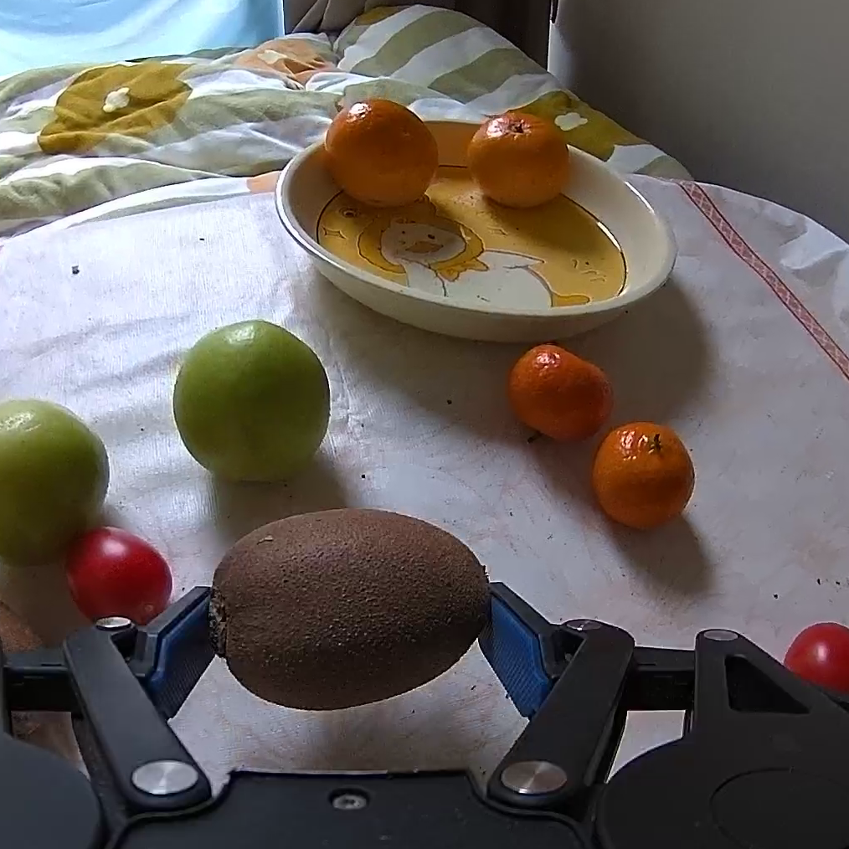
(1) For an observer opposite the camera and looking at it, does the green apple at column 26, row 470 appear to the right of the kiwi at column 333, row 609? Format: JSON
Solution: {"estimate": "yes"}
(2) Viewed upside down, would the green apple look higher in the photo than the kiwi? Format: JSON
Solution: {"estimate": "no"}
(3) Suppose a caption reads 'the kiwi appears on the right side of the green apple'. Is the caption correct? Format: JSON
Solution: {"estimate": "yes"}
